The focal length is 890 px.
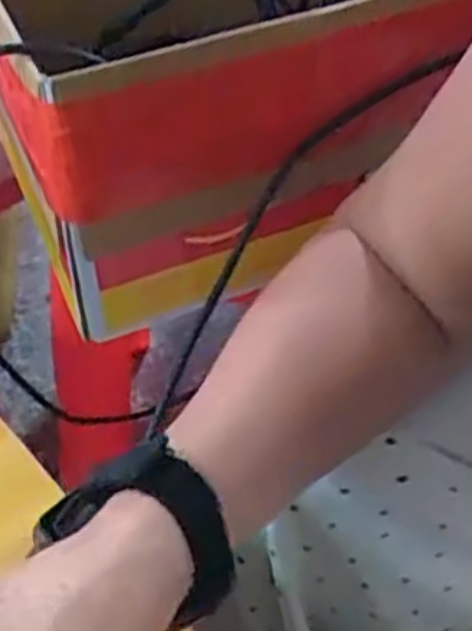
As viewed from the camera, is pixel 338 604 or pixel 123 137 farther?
pixel 338 604

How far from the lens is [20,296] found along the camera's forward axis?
3.797ft

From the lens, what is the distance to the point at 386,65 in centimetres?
45.5

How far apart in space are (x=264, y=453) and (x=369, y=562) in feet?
0.580

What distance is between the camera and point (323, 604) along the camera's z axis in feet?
1.777

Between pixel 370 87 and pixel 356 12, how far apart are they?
1.72 inches

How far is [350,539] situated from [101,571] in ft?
0.777

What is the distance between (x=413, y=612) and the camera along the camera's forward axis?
1.709 feet

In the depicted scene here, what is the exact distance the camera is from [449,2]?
44.5 cm

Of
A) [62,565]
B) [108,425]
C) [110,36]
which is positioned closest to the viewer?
[62,565]

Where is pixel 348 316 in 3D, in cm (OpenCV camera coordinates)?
(4.8, 0.0, 38.1)

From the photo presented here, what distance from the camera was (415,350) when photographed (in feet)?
1.291

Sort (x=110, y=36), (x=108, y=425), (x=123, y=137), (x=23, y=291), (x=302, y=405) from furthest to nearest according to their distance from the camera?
(x=23, y=291) > (x=108, y=425) > (x=110, y=36) > (x=123, y=137) > (x=302, y=405)

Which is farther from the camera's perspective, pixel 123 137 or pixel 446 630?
pixel 446 630

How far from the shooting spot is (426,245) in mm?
383

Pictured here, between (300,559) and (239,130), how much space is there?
23.5cm

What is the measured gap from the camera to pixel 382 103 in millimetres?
469

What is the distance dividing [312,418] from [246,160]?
0.523 feet

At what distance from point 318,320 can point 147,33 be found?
0.912 ft

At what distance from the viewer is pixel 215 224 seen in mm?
488

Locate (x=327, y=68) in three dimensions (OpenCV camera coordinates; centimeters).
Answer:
(4.5, -12.1, 43.8)

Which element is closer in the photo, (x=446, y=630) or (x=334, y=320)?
(x=334, y=320)

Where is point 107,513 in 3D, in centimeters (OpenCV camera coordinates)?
(-4.3, 6.6, 29.4)
